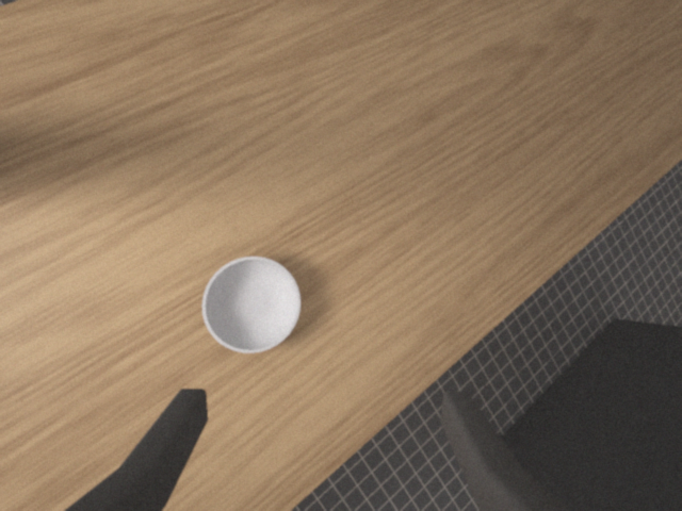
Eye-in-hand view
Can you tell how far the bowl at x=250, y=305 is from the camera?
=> 0.403m
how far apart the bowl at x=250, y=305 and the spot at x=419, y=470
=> 1.096m
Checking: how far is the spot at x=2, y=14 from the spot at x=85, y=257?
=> 0.241m
